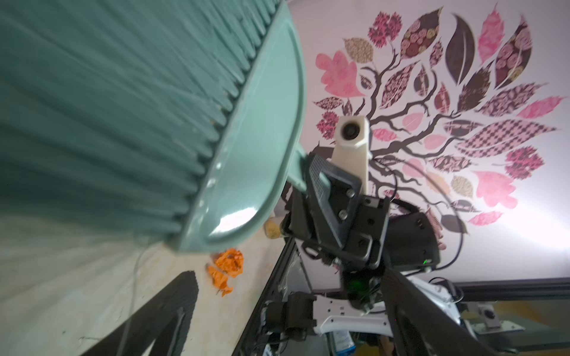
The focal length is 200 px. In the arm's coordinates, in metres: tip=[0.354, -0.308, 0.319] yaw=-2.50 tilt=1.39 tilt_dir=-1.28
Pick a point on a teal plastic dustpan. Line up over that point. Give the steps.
Teal plastic dustpan: pixel (236, 198)
Spot straight below the gripper: (14, 325)
Error right in the picture ≈ -0.036 m (measured parallel to the ground, though from here the point appears right of the landing spot)
Error up in the picture ≈ 0.027 m
Picture right, in the arm's axes = (cos(yaw), sin(yaw)) = (cos(-2.50), sin(-2.50)) = (-0.801, -0.598)
Picture up, in the arm's axes = (-sin(yaw), cos(yaw)) = (0.598, -0.801)
Move = error right × picture right + error up × picture up = -0.036 × (-0.801, -0.598) + 0.027 × (0.598, -0.801) = (0.045, 0.000) m
New position = tip + move = (0.354, -0.308) + (0.045, 0.000) = (0.399, -0.308) m
Distance to move = √(0.045² + 0.000²) = 0.045 m
Lined up before the move (within 0.02 m)? 0.045 ≥ 0.02, so no
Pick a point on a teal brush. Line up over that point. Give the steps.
Teal brush: pixel (153, 97)
Spot straight below the gripper: (14, 325)
Error right in the picture ≈ -0.083 m (measured parallel to the ground, though from here the point appears right of the landing spot)
Error up in the picture ≈ 0.027 m
Picture right, in the arm's axes = (cos(yaw), sin(yaw)) = (cos(-2.50), sin(-2.50)) = (-0.801, -0.598)
Picture up, in the arm's axes = (-sin(yaw), cos(yaw)) = (0.598, -0.801)
Move = error right × picture right + error up × picture up = -0.083 × (-0.801, -0.598) + 0.027 × (0.598, -0.801) = (0.083, 0.028) m
New position = tip + move = (0.354, -0.308) + (0.083, 0.028) = (0.437, -0.280) m
Distance to move = √(0.083² + 0.028²) = 0.088 m
Lined up before the move (within 0.02 m)? 0.088 ≥ 0.02, so no
